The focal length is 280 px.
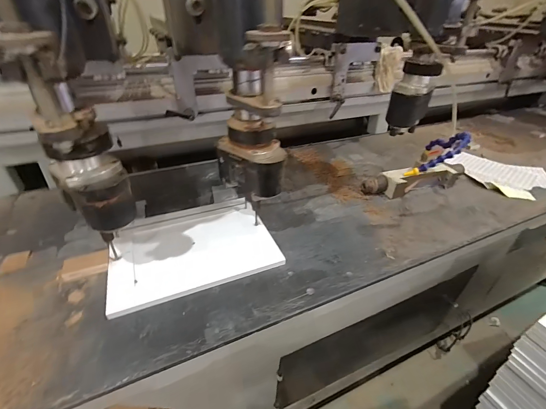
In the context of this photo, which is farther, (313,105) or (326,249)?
(313,105)

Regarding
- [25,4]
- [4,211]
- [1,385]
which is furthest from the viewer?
[4,211]

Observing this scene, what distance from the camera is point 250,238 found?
21.70 inches

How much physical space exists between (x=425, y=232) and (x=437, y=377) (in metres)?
0.83

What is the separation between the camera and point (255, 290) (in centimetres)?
46.0

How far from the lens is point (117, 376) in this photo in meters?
0.35

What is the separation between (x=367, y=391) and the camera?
103.3 cm

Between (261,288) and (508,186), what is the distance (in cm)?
72.2

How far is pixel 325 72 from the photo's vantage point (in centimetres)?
81.8

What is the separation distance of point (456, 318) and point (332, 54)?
102.4cm

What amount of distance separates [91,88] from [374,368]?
1.22m

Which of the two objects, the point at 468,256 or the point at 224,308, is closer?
the point at 224,308

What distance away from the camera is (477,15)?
1263 millimetres

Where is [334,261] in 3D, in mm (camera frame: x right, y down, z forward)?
(113, 105, 514)

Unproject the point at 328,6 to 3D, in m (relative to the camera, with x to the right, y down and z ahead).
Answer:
(0.179, -0.647, 0.913)

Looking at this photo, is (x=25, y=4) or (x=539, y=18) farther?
(x=539, y=18)

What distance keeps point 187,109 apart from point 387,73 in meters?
0.63

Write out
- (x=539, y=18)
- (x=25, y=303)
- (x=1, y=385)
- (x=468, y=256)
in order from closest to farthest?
(x=1, y=385)
(x=25, y=303)
(x=468, y=256)
(x=539, y=18)

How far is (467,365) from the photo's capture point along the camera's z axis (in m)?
1.10

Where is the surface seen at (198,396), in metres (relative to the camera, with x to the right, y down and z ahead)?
(-0.147, 0.378, 0.553)

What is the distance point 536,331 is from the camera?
0.46m

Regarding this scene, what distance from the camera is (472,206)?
0.67m

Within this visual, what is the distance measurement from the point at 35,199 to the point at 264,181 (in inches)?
21.24
